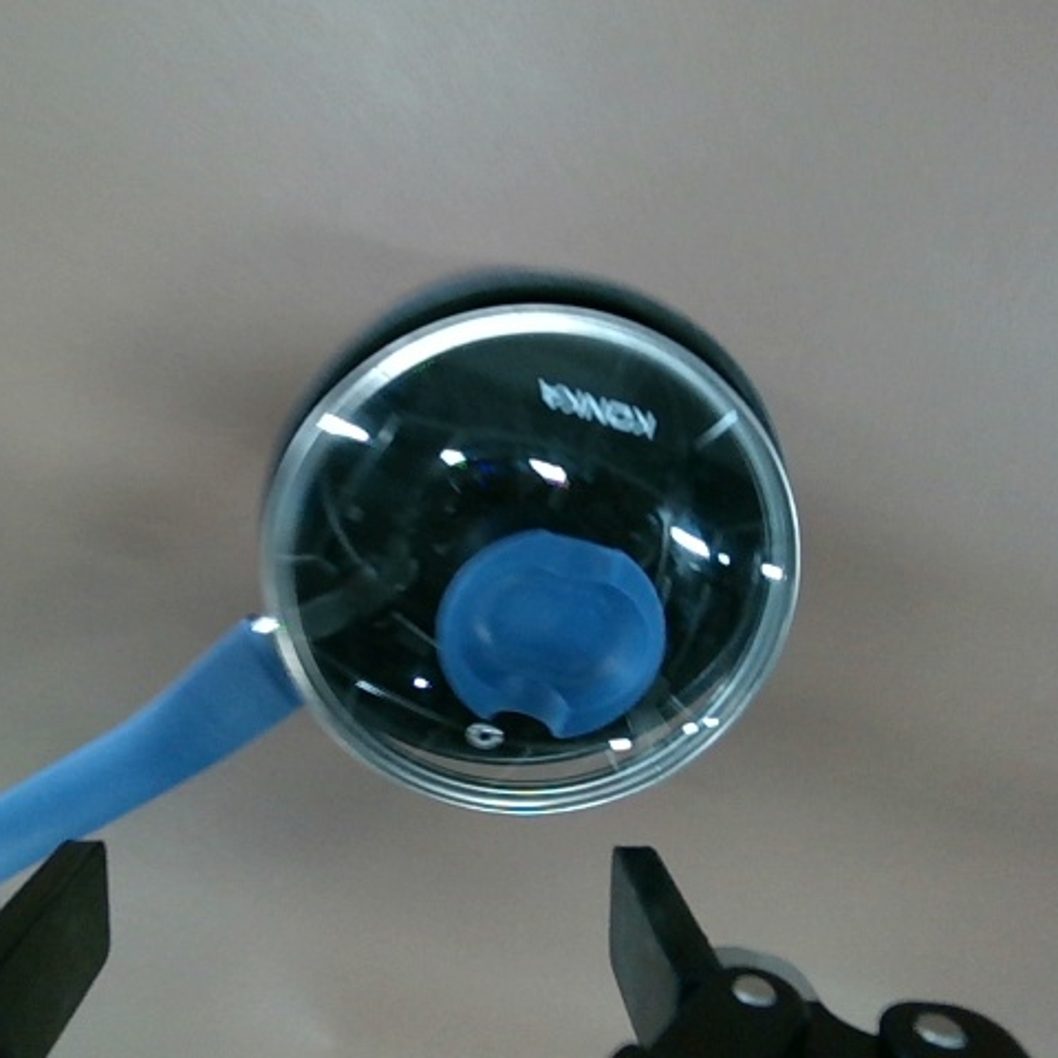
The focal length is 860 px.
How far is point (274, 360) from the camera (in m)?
0.335
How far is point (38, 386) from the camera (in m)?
0.339
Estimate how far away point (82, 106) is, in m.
0.299
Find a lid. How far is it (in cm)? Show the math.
Position in the image: (530, 519)
Edges: (263, 556), (796, 556)
Span in the image = 796 − 263 = 533 px
Actual span ≈ 16.5 cm
Distance from the camera = focal length × actual span ÷ span in the image = 860 × 16.5 ÷ 533 = 26.6 cm
